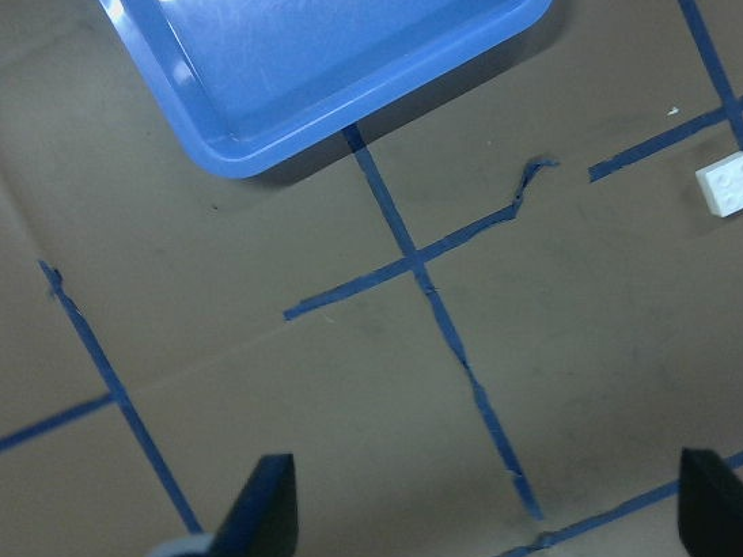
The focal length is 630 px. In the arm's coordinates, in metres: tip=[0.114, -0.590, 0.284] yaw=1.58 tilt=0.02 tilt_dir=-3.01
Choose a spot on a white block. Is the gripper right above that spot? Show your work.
White block: at (731, 184)
Going straight down, the gripper lands at: (456, 284)
Offset right in the image ~ 0.179 m
Offset up in the image ~ 0.066 m
Image right, in the arm's axes = (cos(yaw), sin(yaw)) = (cos(1.58), sin(1.58)) = (-0.009, 1.000)
Image up, in the arm's axes = (-sin(yaw), cos(yaw)) = (-1.000, -0.009)
Move = offset right * image right + offset up * image up = 0.179 * (-0.009, 1.000) + 0.066 * (-1.000, -0.009) = (-0.068, 0.178) m
Goal = tip + move = (0.114, -0.590) + (-0.068, 0.178) = (0.046, -0.412) m
Distance to move = sqrt((-0.068)**2 + 0.178**2) = 0.191 m
Lined up (within 0.02 m)? 0.191 >= 0.02, so no
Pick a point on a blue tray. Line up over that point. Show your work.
Blue tray: at (269, 27)
Going straight down, the gripper lands at: (456, 284)
Offset right in the image ~ -0.122 m
Offset up in the image ~ 0.177 m
Image right, in the arm's axes = (cos(yaw), sin(yaw)) = (cos(1.58), sin(1.58)) = (-0.009, 1.000)
Image up, in the arm's axes = (-sin(yaw), cos(yaw)) = (-1.000, -0.009)
Move = offset right * image right + offset up * image up = -0.122 * (-0.009, 1.000) + 0.177 * (-1.000, -0.009) = (-0.176, -0.124) m
Goal = tip + move = (0.114, -0.590) + (-0.176, -0.124) = (-0.062, -0.714) m
Distance to move = sqrt((-0.176)**2 + (-0.124)**2) = 0.215 m
Lined up already (within 0.02 m)? 0.215 >= 0.02, so no
